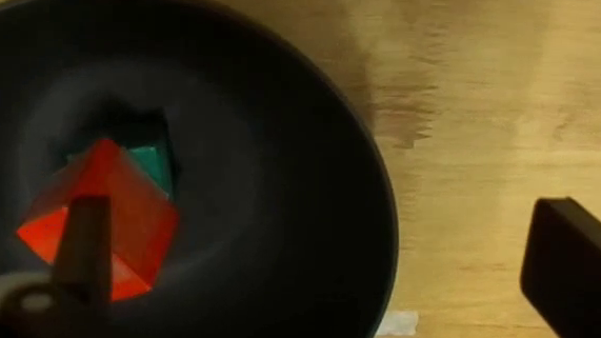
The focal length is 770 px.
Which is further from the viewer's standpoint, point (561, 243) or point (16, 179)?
point (16, 179)

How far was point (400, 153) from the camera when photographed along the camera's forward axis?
0.31 m

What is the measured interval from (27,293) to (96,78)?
186 mm

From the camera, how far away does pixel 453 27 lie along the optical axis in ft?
0.96

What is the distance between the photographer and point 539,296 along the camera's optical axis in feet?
0.55

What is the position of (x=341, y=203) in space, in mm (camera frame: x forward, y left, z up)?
(277, -14, -12)

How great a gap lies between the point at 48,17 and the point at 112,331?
162 mm

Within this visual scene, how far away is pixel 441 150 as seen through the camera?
31.2 centimetres

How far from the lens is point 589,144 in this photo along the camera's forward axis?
1.033 feet

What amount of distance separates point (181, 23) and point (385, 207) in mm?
89

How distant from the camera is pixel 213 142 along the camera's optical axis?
0.981ft

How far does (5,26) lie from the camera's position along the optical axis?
23.3cm

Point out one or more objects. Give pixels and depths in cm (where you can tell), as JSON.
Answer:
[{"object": "green block", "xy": [155, 166], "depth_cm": 28.0}, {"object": "red block", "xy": [143, 215]}]

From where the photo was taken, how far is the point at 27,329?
104 millimetres

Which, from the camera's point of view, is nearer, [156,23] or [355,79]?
[156,23]

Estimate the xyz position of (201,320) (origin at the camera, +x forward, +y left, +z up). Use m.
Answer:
(0.315, 0.041, -0.062)

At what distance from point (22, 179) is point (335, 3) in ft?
0.46
